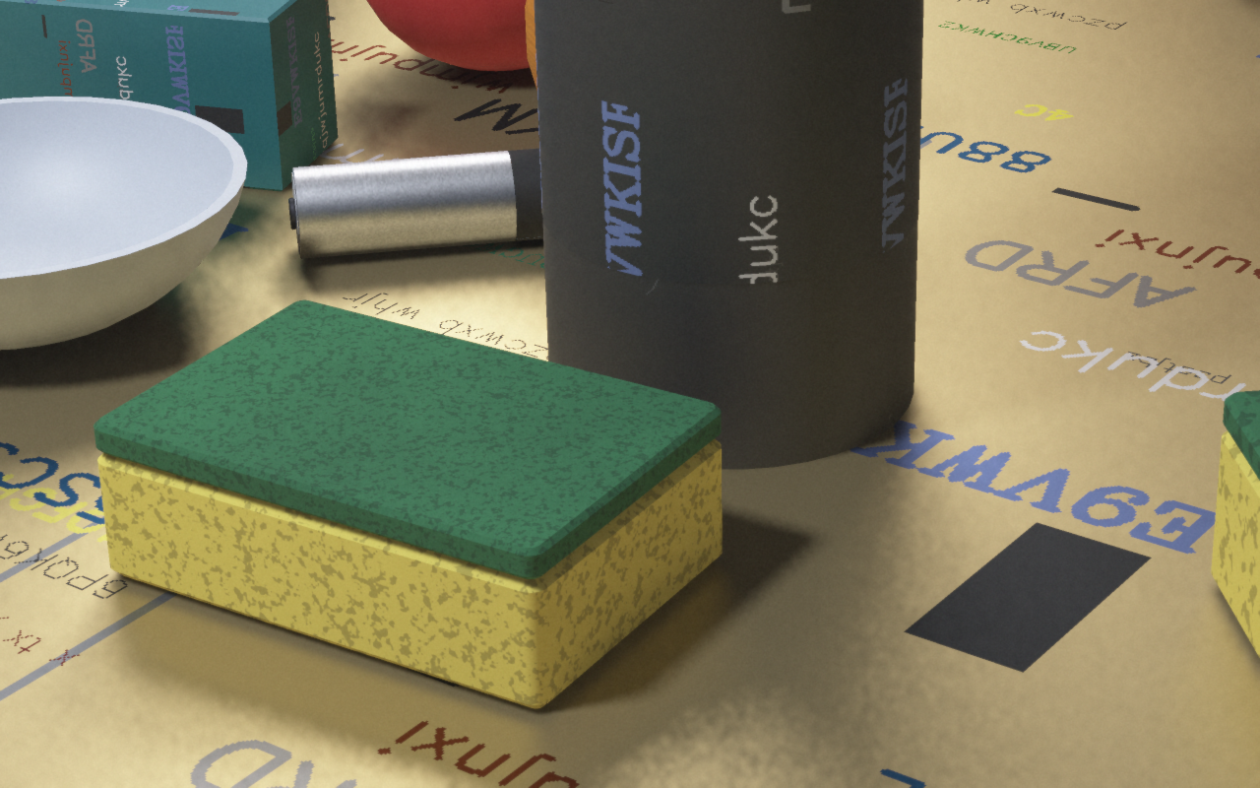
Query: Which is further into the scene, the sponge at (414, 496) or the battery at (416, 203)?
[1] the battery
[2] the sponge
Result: [1] the battery
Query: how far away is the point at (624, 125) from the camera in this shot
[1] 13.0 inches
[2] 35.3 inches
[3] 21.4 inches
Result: [3] 21.4 inches
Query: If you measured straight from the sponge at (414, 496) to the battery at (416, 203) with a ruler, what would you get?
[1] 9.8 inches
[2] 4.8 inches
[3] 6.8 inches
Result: [3] 6.8 inches
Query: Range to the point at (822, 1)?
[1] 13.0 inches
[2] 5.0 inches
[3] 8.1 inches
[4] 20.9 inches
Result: [4] 20.9 inches
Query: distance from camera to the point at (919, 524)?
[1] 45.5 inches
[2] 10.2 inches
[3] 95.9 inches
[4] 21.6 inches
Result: [4] 21.6 inches
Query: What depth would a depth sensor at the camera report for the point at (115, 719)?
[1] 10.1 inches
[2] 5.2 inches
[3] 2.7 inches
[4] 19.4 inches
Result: [4] 19.4 inches
